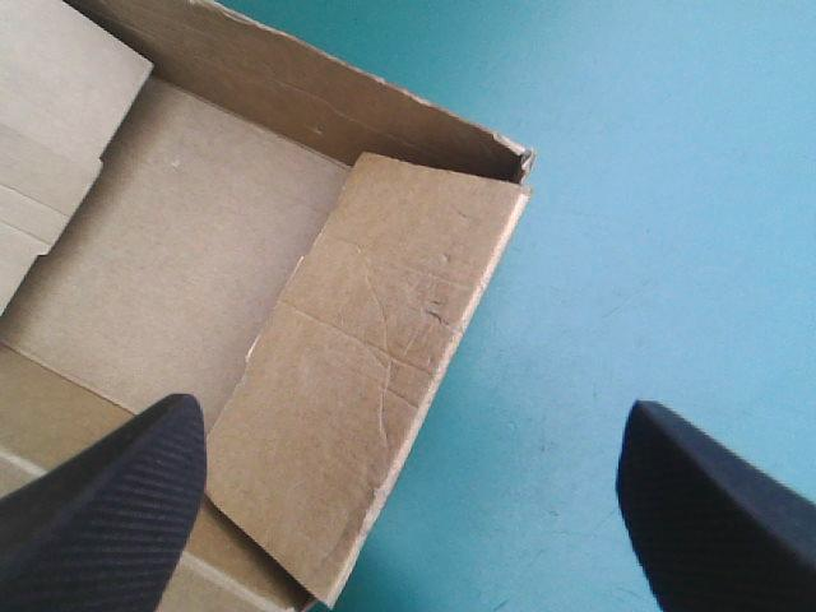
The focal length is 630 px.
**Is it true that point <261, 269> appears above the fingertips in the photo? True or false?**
True

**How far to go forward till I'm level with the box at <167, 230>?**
24.8cm

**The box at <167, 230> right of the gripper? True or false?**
False

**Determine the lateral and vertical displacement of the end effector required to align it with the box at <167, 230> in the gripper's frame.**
Left: 14.0cm; down: 3.1cm

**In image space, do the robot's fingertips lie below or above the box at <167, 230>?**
Below

